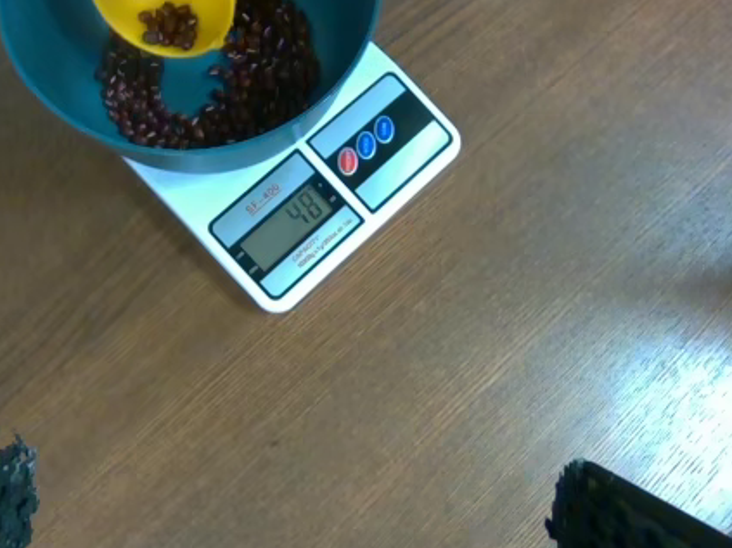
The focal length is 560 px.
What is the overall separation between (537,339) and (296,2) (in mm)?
234

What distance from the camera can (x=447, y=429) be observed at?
31.1cm

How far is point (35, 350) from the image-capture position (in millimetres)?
291

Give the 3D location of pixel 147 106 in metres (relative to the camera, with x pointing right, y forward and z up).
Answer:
(-0.116, 0.290, 0.089)

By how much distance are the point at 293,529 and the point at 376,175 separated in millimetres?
198

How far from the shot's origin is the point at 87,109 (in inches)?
10.81

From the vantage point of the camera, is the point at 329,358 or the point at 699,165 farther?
the point at 699,165

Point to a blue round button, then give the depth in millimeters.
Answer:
(366, 144), 324 millimeters

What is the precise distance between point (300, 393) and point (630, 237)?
0.216 metres

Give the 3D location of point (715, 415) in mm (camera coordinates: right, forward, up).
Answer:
(194, 333, -80)

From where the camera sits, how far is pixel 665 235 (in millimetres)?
355

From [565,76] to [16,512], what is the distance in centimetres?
37.9

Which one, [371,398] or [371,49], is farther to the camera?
[371,49]

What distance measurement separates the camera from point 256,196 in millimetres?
307

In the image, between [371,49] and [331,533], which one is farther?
[371,49]

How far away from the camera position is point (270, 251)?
0.303 meters

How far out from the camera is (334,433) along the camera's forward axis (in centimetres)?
30.2

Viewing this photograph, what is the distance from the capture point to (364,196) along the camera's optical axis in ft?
1.048
